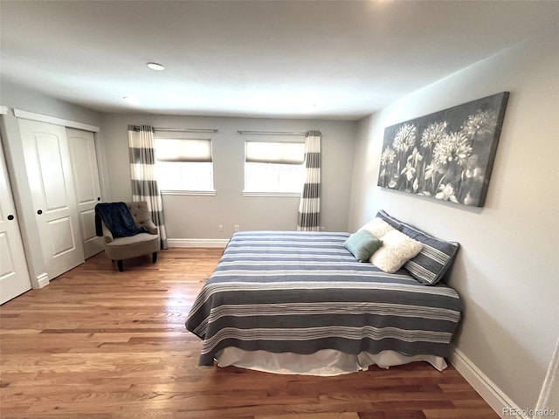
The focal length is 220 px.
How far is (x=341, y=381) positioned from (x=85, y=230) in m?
4.01

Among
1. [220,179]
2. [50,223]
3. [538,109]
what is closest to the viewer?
[538,109]

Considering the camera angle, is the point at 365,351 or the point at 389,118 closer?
the point at 365,351

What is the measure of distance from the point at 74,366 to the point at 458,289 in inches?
118

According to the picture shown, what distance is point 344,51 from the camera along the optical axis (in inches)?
59.9

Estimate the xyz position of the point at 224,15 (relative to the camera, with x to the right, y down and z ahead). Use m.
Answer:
(-0.29, -1.04, 1.19)

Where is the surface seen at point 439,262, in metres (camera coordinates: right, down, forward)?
(1.27, 0.42, 1.76)

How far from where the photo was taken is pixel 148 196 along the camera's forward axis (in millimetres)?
3852

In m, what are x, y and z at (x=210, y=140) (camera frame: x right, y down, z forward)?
(-1.19, -1.19, 3.87)

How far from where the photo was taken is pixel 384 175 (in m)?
2.79

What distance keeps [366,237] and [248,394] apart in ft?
5.40

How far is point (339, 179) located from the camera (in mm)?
4062

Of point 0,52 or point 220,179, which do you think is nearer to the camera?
point 0,52

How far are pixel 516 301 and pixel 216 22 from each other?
2405 millimetres

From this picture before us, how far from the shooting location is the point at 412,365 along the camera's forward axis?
1.77m

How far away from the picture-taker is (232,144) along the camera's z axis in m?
3.87

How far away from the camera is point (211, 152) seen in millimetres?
3898

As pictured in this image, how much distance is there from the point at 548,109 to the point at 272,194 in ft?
10.8

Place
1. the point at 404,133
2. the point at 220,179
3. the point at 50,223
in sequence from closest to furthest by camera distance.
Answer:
the point at 404,133, the point at 50,223, the point at 220,179

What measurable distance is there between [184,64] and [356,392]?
2.78 metres

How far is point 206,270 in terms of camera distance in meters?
3.26

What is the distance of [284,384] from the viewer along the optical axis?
1592 millimetres

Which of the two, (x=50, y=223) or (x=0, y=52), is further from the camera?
(x=50, y=223)
